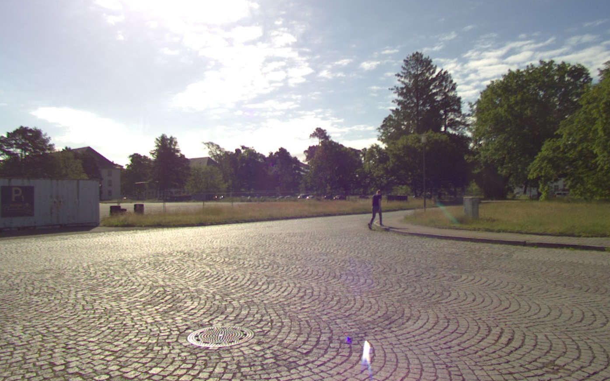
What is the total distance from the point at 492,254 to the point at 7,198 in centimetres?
2137

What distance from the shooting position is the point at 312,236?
16.9 metres

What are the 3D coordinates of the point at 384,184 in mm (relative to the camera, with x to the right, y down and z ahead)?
(14484, -1114, 80540)

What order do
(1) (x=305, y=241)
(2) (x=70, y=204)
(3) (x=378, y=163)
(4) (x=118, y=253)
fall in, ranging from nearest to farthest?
(4) (x=118, y=253) < (1) (x=305, y=241) < (2) (x=70, y=204) < (3) (x=378, y=163)

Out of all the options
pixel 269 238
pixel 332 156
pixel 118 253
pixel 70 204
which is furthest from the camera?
pixel 332 156

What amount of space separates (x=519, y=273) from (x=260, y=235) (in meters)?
10.8

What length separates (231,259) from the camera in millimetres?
10268

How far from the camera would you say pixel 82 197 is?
23.6 meters

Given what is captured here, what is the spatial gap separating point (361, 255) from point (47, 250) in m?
9.27

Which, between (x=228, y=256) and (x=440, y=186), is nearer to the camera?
(x=228, y=256)

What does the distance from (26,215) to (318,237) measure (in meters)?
15.3

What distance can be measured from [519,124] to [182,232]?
2018 inches

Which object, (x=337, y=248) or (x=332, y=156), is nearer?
(x=337, y=248)

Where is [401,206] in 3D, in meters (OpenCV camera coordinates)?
(10.65, 1.77, 49.13)

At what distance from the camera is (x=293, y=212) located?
110ft

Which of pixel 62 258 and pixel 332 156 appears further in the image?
pixel 332 156

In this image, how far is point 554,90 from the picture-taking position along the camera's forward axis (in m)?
55.2

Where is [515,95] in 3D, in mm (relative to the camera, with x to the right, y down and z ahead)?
(27231, -12052, 58477)

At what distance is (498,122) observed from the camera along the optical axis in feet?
187

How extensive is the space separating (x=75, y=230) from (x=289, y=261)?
54.5ft

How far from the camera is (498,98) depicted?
5881cm

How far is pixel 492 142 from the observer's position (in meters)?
60.4

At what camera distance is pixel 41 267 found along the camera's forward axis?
935 cm
